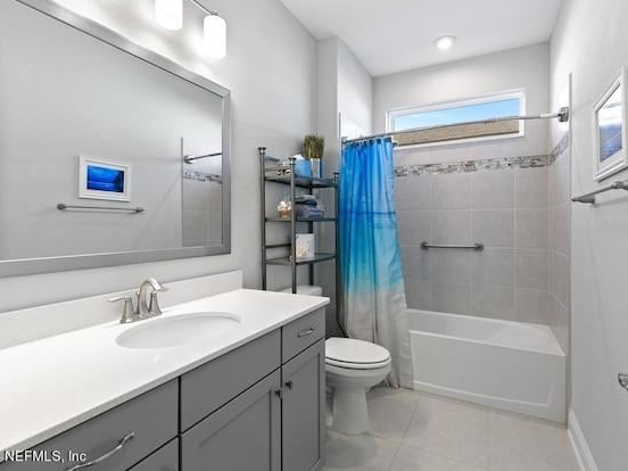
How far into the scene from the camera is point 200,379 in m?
0.89

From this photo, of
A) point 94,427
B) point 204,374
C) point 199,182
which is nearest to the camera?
point 94,427

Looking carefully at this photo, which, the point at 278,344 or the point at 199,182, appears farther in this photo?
the point at 199,182

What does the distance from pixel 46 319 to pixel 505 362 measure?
7.75ft

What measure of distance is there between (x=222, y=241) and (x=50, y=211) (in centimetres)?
76

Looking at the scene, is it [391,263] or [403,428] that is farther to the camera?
[391,263]

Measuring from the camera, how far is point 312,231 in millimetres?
2540

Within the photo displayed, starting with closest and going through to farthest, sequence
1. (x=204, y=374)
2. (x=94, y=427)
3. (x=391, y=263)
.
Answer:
(x=94, y=427) → (x=204, y=374) → (x=391, y=263)

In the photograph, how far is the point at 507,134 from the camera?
2.74m

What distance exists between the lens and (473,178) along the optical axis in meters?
2.81

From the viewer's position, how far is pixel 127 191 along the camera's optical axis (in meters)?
1.31

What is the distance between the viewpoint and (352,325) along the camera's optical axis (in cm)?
245

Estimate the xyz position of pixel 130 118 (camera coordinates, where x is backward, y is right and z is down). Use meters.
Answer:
(-1.31, -0.71, -0.45)

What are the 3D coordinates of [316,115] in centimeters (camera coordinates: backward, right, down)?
(-264, 2, -95)

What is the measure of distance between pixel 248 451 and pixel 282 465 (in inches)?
10.3

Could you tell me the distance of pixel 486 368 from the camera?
215 centimetres

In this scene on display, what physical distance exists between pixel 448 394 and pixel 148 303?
199cm

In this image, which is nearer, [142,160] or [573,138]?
[142,160]

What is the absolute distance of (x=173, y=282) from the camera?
1463 millimetres

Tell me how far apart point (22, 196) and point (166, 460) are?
2.82 ft

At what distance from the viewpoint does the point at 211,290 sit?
163 centimetres

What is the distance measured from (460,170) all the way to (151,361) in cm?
275

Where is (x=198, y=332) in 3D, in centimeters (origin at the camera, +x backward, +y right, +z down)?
(-134, -46, 39)
